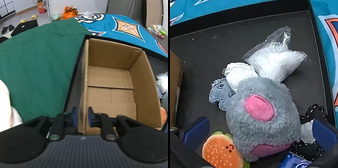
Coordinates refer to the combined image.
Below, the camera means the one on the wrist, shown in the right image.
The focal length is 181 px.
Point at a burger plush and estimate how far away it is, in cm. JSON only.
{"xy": [222, 152], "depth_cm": 18.9}
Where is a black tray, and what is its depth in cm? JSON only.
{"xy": [246, 17], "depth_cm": 34.6}
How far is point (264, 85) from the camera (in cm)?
14.2
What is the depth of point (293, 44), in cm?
28.7
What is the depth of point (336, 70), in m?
0.245
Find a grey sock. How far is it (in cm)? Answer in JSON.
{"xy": [219, 95], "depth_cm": 24.5}
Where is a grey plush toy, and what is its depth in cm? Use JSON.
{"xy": [263, 116], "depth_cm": 14.4}
